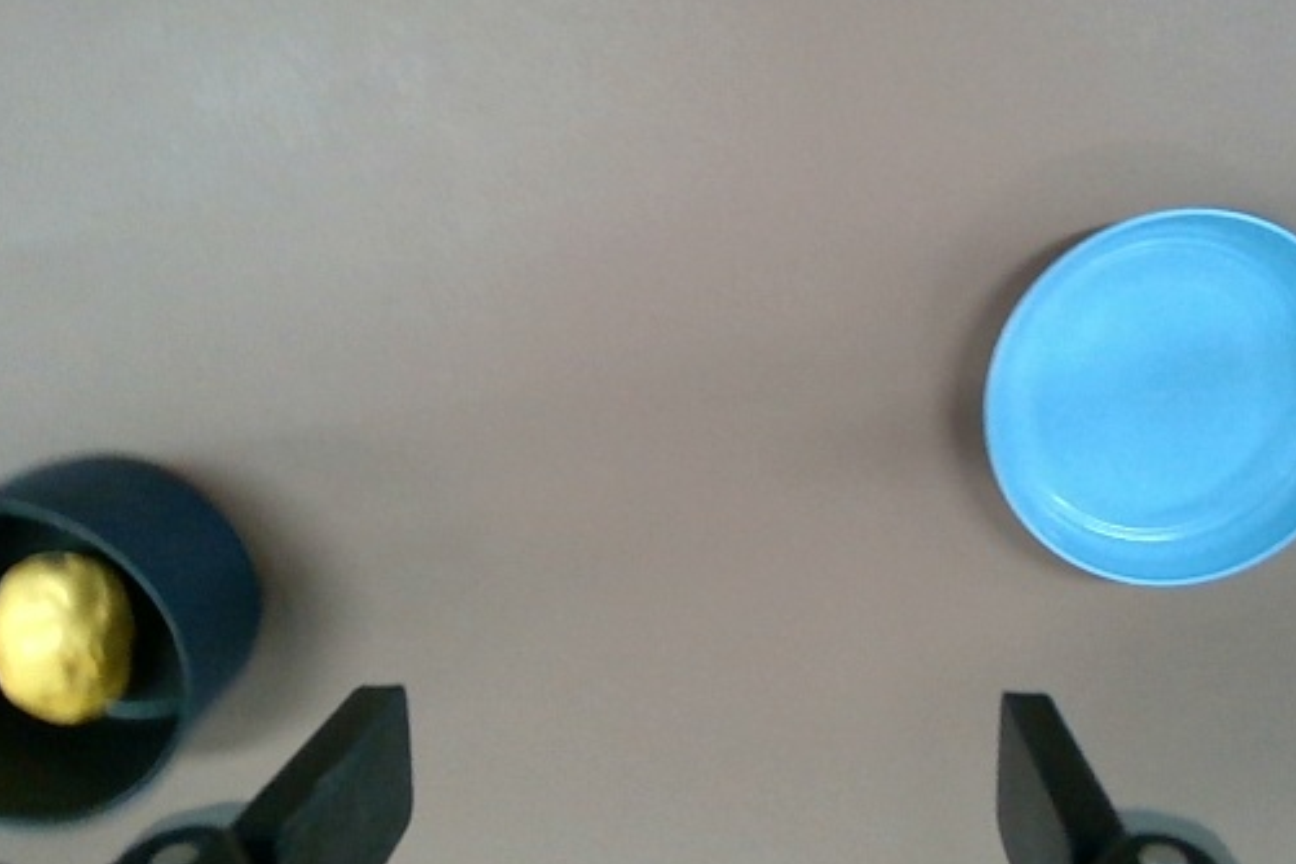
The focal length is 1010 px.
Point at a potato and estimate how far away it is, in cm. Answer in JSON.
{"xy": [63, 637], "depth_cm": 49.1}
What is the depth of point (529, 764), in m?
0.573
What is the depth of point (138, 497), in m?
0.503
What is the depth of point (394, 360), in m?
0.522
